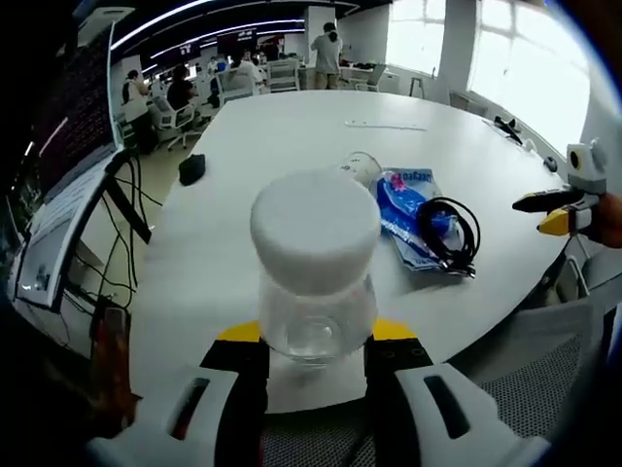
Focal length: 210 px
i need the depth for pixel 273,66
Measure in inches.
86.3

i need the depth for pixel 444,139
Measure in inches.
20.9

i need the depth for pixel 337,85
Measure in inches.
103.2

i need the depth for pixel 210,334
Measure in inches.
7.1

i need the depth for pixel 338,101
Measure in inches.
28.7

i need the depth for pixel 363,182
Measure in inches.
10.5

